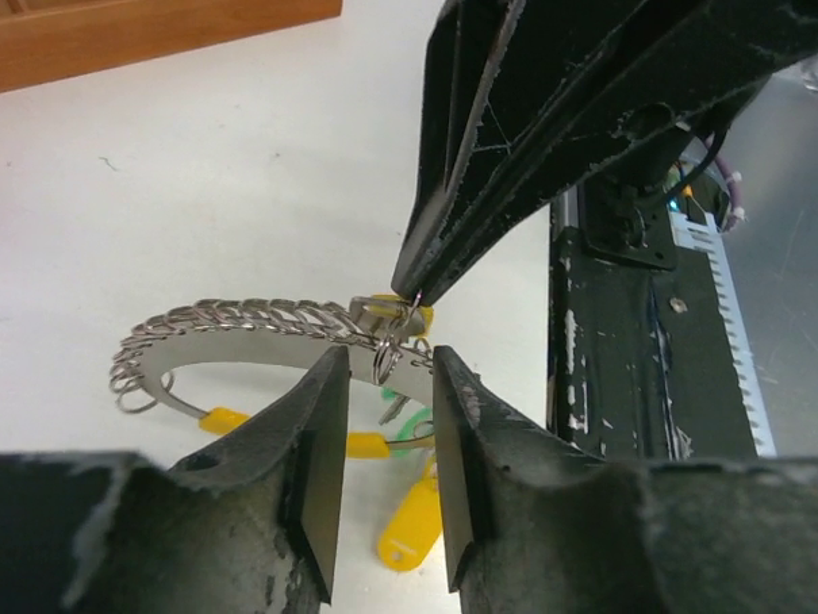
Question: With the yellow-tagged key at pixel (411, 533) as the fixed target, is the wooden compartment tray at pixel (35, 25) moved down or up in the image?
Answer: down

Question: Across the image, toward the wooden compartment tray at pixel (35, 25), which way does the yellow-tagged key at pixel (411, 533) need to go? Left or right?
Answer: left

Question: The yellow-tagged key at pixel (411, 533) is the goal; which way does the wooden compartment tray at pixel (35, 25) move relative to the camera: farther or closer?
Answer: closer

